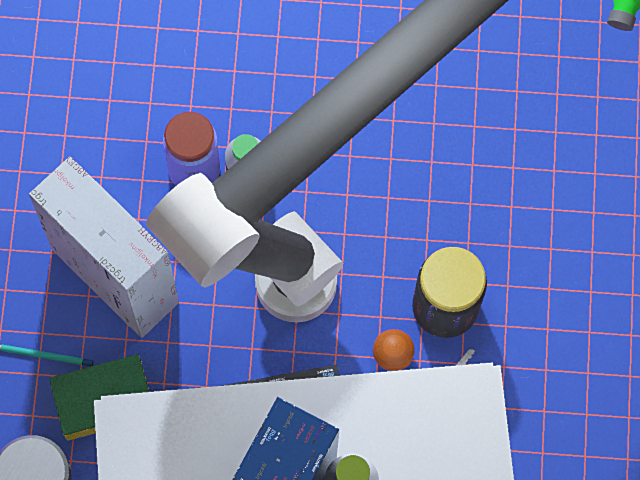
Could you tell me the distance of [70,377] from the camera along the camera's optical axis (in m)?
2.26

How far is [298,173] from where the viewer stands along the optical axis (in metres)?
1.88

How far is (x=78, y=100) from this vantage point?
2397 mm

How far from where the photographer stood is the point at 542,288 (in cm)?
233.8

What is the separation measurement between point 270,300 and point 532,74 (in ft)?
1.40

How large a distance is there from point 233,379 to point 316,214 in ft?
0.72

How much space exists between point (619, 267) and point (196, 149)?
512 millimetres

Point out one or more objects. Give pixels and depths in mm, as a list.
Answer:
- ball (393, 350): 2267 mm

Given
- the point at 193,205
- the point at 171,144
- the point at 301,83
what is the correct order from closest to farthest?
1. the point at 193,205
2. the point at 171,144
3. the point at 301,83

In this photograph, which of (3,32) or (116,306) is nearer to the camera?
(116,306)

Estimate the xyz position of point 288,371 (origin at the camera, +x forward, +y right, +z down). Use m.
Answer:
(2.307, -0.036, 0.150)

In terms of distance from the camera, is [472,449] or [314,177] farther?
[314,177]

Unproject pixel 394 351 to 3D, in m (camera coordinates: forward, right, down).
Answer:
(2.267, 0.084, 0.125)

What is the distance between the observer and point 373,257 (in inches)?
92.38

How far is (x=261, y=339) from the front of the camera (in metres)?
2.32

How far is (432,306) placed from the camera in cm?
221.8

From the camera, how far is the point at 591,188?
237.3cm

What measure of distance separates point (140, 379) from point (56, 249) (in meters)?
0.18
